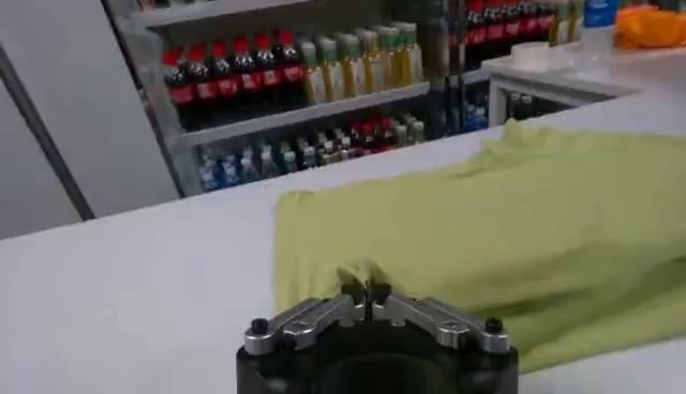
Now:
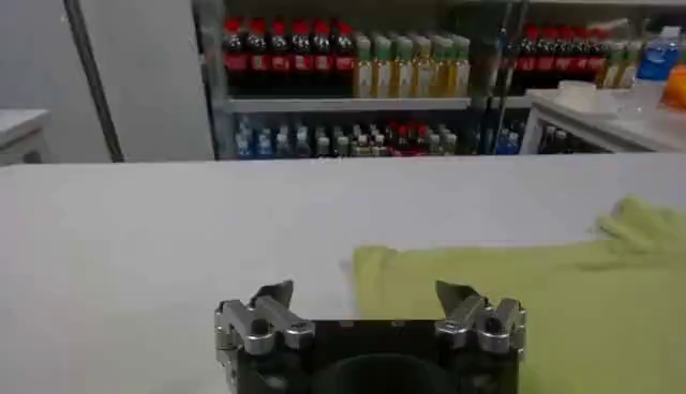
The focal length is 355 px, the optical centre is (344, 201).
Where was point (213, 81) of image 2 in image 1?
[163, 120]
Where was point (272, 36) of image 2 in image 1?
[215, 61]
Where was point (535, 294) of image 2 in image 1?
[510, 286]
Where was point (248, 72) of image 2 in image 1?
[196, 102]
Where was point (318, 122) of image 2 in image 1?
[282, 137]
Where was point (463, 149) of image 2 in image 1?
[432, 134]
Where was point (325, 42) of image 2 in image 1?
[269, 55]
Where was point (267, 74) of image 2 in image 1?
[216, 100]
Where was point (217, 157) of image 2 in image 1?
[181, 196]
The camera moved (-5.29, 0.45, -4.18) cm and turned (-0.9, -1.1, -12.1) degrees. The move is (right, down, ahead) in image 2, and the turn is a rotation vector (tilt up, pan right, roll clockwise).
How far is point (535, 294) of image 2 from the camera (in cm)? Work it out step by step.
Match in image 1: (510, 286)
Lens distortion: small
Corrected for the turn = (510, 286) rotated by (0.9, 1.1, 12.1) degrees = (496, 315)
Parallax in x = 496 - 535 = -39 px
Pixels from centre = 496 - 344 = 152 px
Depth = (focal length * move right - pixels from centre * move ahead) / parallax = (355 * (-5.29) - 152 * (-4.18)) / (-39) = (-1877.95 - (-635.36)) / (-39) = -1242.59 / (-39) = 31.9 cm
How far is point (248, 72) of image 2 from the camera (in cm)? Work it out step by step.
Match in image 1: (196, 102)
Lens distortion: small
Corrected for the turn = (196, 102) rotated by (0.9, 1.1, 12.1) degrees = (228, 69)
Parallax in x = 228 - 248 = -20 px
Pixels from centre = 228 - 344 = -116 px
Depth = (focal length * move right - pixels from centre * move ahead) / parallax = (355 * (-5.29) - (-116) * (-4.18)) / (-20) = (-1877.95 - 484.88) / (-20) = -2362.83 / (-20) = 118.1 cm
